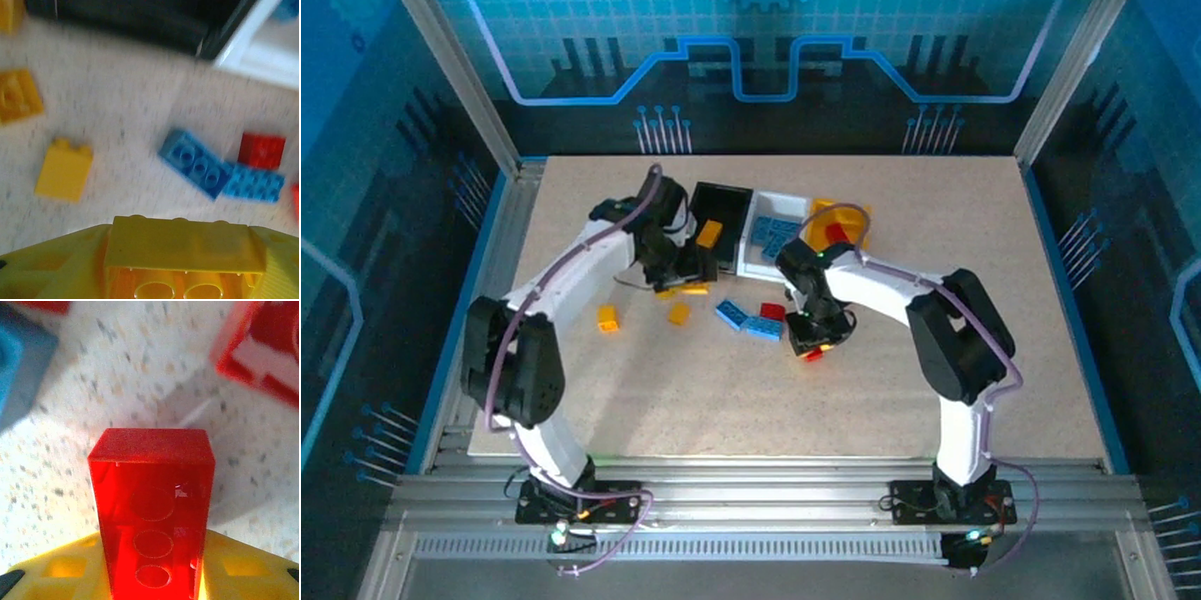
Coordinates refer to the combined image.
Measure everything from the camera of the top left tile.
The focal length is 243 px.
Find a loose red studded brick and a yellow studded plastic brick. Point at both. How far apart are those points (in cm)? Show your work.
Loose red studded brick: pixel (261, 150), depth ~ 22.4 cm
Yellow studded plastic brick: pixel (186, 246), depth ~ 7.8 cm
Offset across the image ~ 8.1 cm
Depth offset = 22.4 - 7.8 = 14.6 cm
Straight-line distance = sqrt(offset across the image**2 + depth offset**2) = sqrt(8.1**2 + 14.6**2) = 16.7 cm
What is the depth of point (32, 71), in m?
0.17
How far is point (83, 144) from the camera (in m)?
0.19
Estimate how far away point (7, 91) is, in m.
0.15
